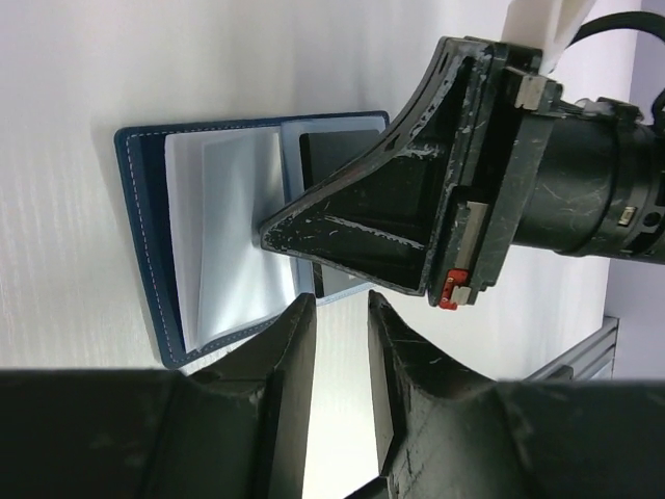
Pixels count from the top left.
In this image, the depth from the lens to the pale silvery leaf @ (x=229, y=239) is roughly 19.3 cm.
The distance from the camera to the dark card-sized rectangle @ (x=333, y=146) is 21.9 cm.
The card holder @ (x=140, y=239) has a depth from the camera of 16.7 cm.
